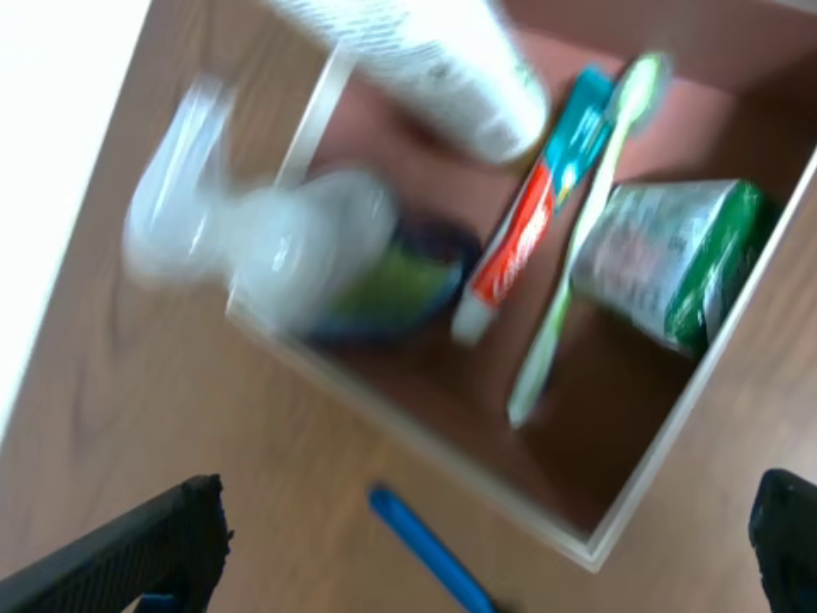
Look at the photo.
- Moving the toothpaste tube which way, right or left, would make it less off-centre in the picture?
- left
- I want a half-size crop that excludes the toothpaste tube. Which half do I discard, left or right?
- right
